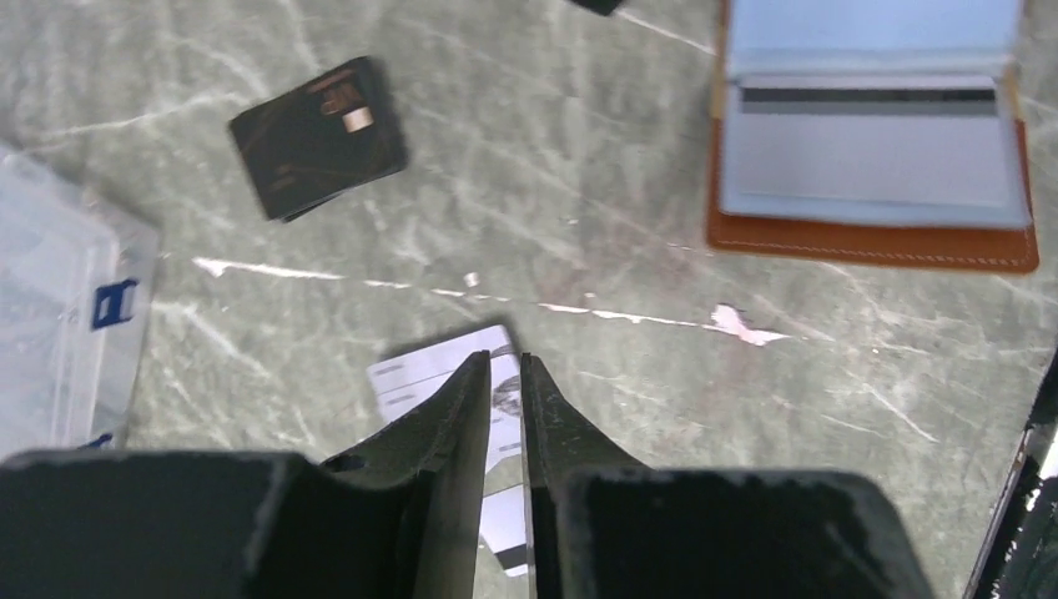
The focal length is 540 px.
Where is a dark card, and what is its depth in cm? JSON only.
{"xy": [317, 140], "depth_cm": 27.0}
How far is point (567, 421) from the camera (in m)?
0.095
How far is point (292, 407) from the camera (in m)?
0.332
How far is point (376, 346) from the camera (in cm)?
30.4
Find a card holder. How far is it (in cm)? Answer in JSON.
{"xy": [990, 250], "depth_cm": 17.3}
